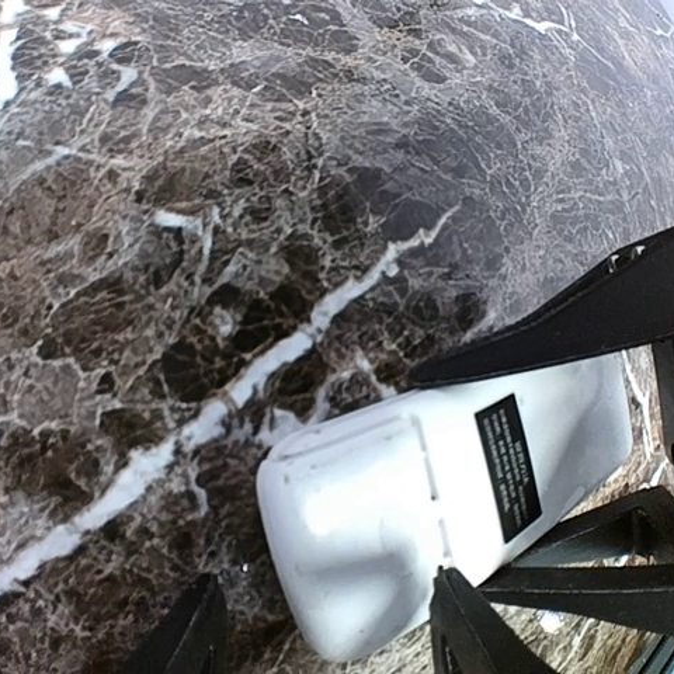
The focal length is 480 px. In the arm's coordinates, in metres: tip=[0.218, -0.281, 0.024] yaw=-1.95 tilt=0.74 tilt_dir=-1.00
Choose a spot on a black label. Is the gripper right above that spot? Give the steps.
Black label: pixel (500, 424)
Spot straight below the gripper: (329, 594)
Gap right in the picture ≈ 0.048 m
Gap up in the picture ≈ 0.035 m
Picture right, in the arm's axes = (cos(yaw), sin(yaw)) = (cos(-1.95), sin(-1.95)) = (-0.370, -0.929)
Picture up, in the arm's axes = (-sin(yaw), cos(yaw)) = (0.929, -0.370)
Move = gap right × picture right + gap up × picture up = 0.048 × (-0.370, -0.929) + 0.035 × (0.929, -0.370) = (0.015, -0.058) m
Target = tip + move = (0.218, -0.281) + (0.015, -0.058) = (0.233, -0.339) m
Distance to move = √(0.015² + (-0.058)²) = 0.060 m
Lined up (within 0.02 m)? 0.060 ≥ 0.02, so no
